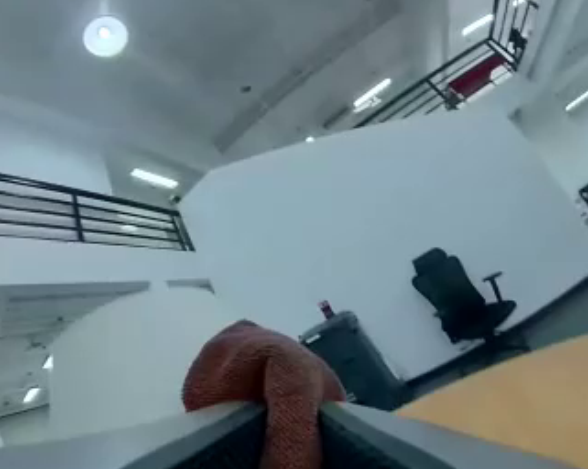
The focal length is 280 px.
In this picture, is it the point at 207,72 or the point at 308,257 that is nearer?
the point at 308,257

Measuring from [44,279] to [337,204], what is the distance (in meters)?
2.809

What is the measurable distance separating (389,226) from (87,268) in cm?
290.3

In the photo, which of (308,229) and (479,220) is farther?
(308,229)

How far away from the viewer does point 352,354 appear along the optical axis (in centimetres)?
196.4

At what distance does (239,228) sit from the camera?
3.368 meters

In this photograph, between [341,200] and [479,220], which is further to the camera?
[341,200]

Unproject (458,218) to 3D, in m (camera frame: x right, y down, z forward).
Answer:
(1.547, -0.175, 2.388)

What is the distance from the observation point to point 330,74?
19.599ft

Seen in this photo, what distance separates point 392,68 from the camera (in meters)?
6.482

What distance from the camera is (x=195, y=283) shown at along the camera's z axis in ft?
10.830

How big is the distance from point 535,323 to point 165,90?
6.237 m

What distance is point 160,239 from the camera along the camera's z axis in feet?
10.593

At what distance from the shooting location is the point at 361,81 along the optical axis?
6536 millimetres

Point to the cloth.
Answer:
(292, 451)

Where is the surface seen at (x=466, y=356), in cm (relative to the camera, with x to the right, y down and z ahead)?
(156.5, 106.8, 210.0)

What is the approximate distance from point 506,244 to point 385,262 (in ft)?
3.791

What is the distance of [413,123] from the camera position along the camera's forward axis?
105.18 inches
